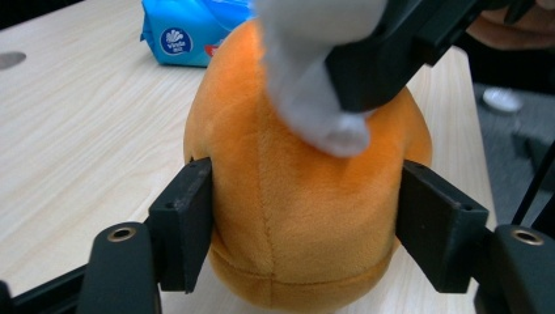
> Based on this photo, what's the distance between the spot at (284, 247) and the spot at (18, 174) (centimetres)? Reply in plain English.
Around 23.9 centimeters.
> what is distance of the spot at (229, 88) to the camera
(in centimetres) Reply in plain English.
About 7.8 centimeters.
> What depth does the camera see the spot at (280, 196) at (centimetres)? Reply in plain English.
Its depth is about 7.3 centimeters.
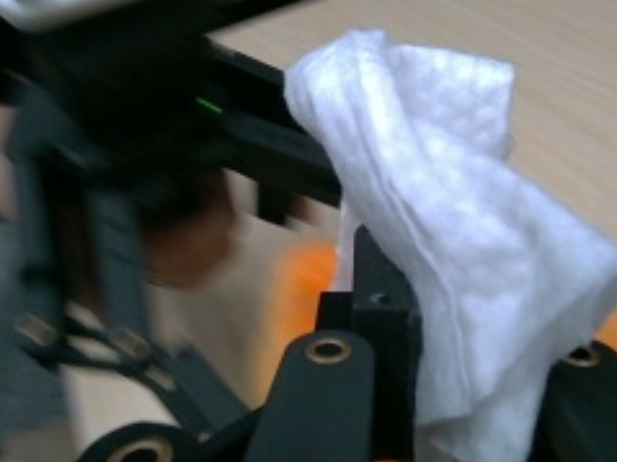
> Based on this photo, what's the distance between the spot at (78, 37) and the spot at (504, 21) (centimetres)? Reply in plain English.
Around 39.3 centimeters.
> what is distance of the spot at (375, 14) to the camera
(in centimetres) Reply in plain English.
About 49.9 centimeters.
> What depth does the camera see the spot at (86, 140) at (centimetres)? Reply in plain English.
Its depth is about 16.7 centimeters.
